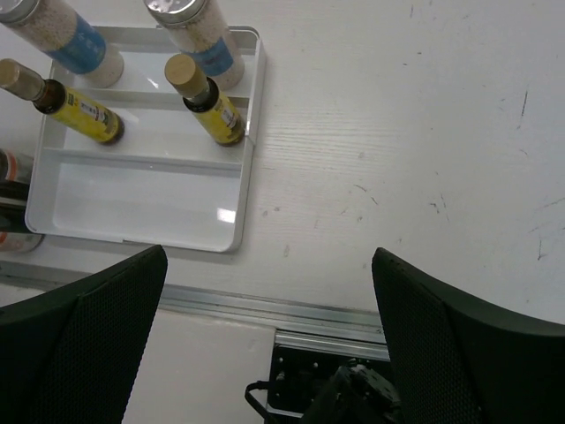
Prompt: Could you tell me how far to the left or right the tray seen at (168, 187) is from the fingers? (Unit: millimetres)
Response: 140 left

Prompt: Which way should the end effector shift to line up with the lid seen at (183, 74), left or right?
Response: left

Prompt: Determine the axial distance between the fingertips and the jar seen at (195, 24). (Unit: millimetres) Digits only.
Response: 253

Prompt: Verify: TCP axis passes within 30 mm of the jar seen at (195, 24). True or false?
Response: false

